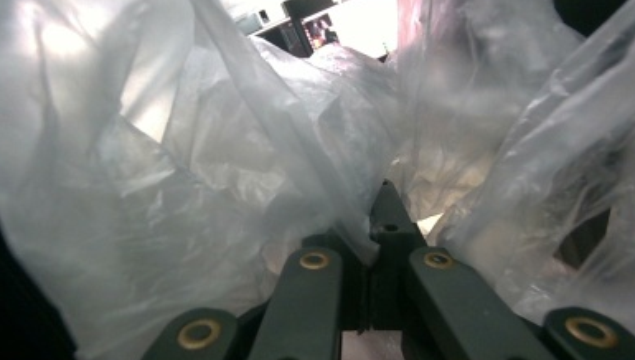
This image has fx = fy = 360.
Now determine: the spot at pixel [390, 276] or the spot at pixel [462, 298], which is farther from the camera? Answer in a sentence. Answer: My answer is the spot at pixel [390, 276].
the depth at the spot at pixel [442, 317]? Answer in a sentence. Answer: Its depth is about 5.8 centimeters.
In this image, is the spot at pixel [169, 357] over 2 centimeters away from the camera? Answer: Yep.
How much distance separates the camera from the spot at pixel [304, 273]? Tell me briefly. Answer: Looks like 7.0 centimeters.
